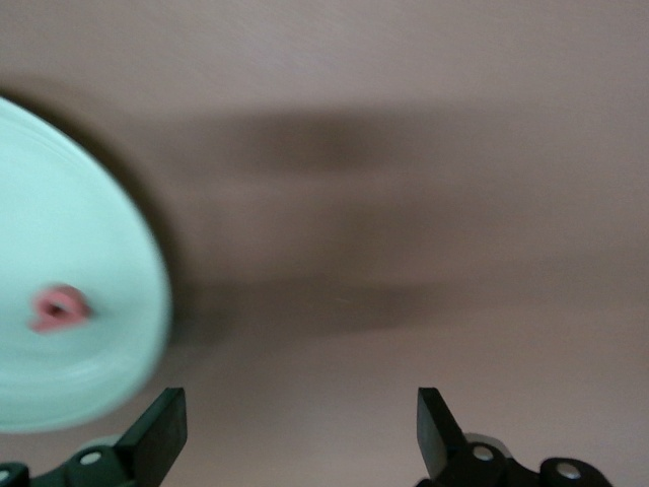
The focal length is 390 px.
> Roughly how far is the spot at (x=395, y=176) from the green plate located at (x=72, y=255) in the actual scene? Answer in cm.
Estimated: 18.1 centimeters.
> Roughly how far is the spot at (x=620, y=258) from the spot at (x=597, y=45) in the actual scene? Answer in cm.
Estimated: 12.3 centimeters.
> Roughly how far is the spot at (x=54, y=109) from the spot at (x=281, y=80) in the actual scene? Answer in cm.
Estimated: 11.1 centimeters.
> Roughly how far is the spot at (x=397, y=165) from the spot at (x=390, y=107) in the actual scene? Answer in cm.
Estimated: 3.0 centimeters.
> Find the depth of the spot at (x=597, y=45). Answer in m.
0.188 meters or so.
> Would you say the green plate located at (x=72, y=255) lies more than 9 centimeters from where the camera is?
Yes.
